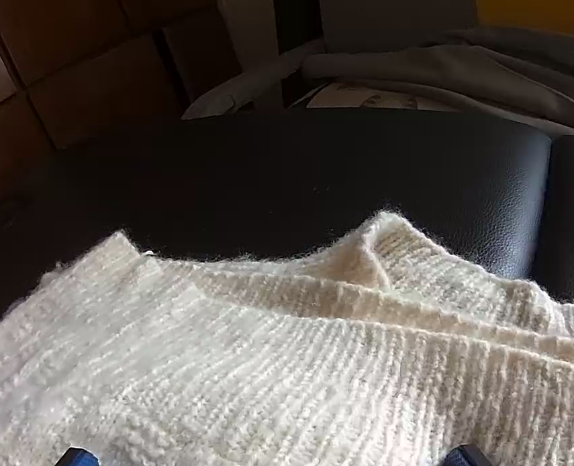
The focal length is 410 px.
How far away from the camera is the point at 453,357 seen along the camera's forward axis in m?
0.109

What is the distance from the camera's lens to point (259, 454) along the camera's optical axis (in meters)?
0.091

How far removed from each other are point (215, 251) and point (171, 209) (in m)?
0.100

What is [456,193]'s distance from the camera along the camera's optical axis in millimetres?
260

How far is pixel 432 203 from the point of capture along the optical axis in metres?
0.257

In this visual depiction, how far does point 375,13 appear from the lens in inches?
33.89

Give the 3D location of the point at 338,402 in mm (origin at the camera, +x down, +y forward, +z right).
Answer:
(45, 104, 14)

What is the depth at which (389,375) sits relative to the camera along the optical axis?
11.0 centimetres

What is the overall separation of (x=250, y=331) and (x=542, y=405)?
0.095 metres

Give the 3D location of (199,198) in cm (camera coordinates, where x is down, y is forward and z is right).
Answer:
(-3.1, 35.2, -7.5)

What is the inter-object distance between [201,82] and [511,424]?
142.1cm

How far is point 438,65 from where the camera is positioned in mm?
658

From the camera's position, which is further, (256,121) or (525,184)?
(256,121)

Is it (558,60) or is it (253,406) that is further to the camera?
(558,60)

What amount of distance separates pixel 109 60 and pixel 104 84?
7.7cm

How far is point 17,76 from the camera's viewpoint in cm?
87.0

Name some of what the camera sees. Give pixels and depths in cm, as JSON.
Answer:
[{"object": "cream knitted sweater", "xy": [304, 428], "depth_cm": 9.7}]

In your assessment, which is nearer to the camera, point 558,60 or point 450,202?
point 450,202
